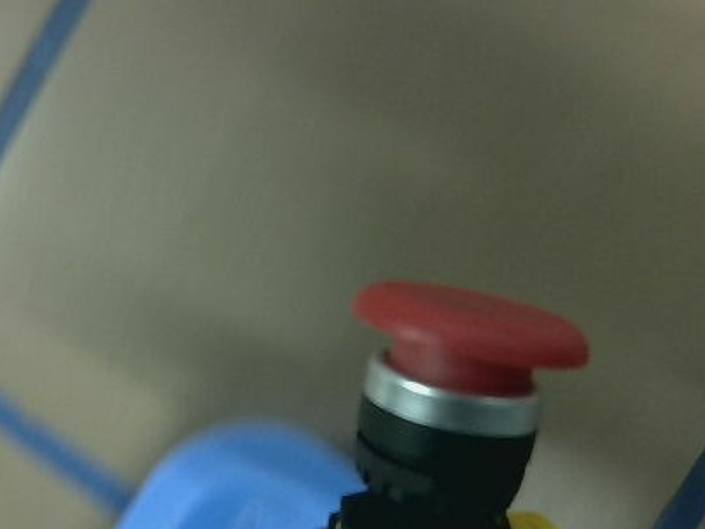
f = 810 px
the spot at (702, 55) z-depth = 24.8 centimeters
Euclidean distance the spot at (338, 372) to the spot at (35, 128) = 12.9 centimeters
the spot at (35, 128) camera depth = 27.0 centimeters
